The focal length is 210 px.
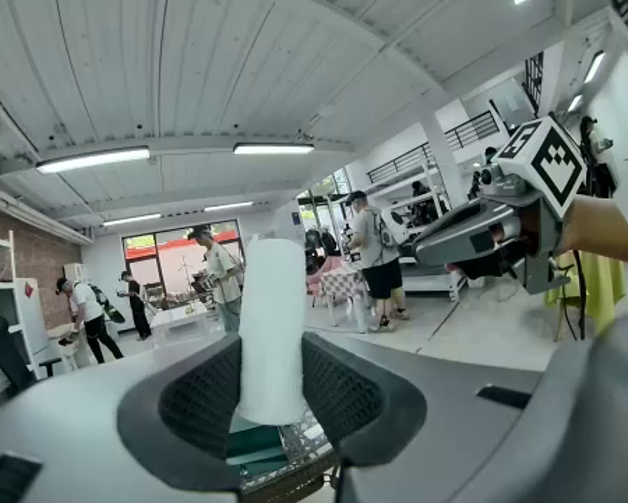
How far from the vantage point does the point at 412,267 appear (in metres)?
4.09

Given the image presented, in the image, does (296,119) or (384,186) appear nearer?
(296,119)

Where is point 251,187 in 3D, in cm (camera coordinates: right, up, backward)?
(-138.3, 143.7, -443.9)

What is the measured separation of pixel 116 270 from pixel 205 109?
480.9 cm

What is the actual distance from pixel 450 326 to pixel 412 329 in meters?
0.41

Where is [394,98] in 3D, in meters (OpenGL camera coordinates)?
(1.243, 2.152, -2.557)

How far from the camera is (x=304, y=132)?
2.88 metres

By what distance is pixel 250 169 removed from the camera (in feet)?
12.00

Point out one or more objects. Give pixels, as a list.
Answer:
- box (250,447)

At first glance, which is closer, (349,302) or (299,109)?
(299,109)

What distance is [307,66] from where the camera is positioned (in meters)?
1.62

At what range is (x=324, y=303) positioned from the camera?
4.11 m

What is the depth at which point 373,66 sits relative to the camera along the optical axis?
5.951 ft

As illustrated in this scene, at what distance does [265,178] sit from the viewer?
4.32m

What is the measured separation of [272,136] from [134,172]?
2.19m

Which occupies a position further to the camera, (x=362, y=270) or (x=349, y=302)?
(x=349, y=302)

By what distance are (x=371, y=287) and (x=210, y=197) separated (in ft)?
11.44

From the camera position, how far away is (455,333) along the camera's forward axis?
191.8cm
